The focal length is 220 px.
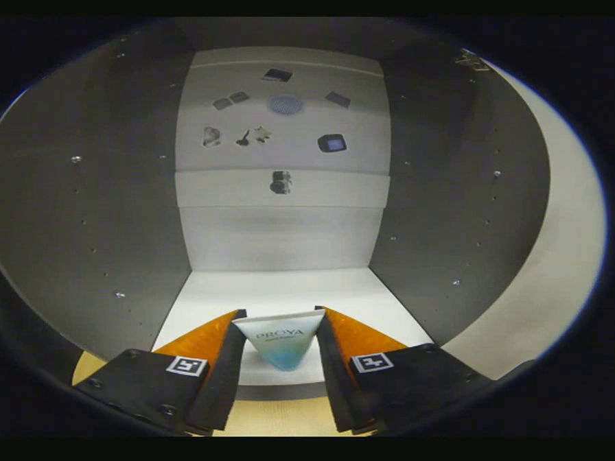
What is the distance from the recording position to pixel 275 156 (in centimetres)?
34.6

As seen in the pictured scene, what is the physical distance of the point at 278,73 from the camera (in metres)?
0.297

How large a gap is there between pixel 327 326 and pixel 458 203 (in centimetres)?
22.0

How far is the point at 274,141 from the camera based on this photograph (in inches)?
13.30

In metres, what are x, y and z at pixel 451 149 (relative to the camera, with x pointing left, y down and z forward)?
(-0.183, -0.114, 0.220)

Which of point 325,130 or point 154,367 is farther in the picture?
point 325,130

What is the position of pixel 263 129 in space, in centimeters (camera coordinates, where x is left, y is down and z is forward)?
(6.7, -18.9, 32.8)

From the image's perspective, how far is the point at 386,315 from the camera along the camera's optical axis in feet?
0.996

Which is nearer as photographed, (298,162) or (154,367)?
(154,367)

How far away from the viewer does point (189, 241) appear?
1.192 ft

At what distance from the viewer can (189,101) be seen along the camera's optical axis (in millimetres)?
282

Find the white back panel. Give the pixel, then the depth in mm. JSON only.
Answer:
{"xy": [281, 234], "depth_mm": 396}

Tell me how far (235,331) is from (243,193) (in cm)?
28.2

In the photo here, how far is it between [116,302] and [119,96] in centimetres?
24.6

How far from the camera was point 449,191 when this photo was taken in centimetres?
23.8

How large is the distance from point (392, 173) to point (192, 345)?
400mm

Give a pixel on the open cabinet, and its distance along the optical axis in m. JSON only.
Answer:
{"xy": [281, 292], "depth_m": 0.353}

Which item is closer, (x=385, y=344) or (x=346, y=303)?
(x=385, y=344)

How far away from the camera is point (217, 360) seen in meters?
0.080
